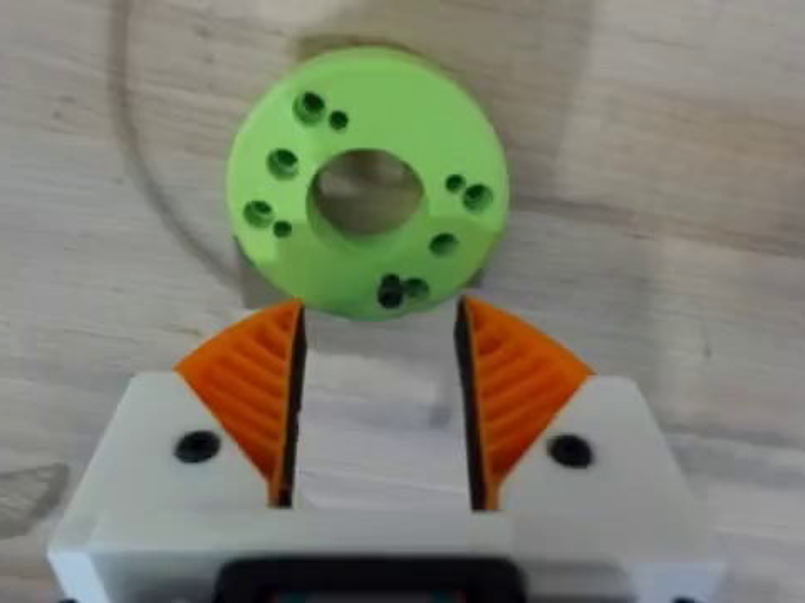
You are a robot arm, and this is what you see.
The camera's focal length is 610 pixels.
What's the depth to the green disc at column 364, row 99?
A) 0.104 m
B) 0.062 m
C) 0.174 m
C

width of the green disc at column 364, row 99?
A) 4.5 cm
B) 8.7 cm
B

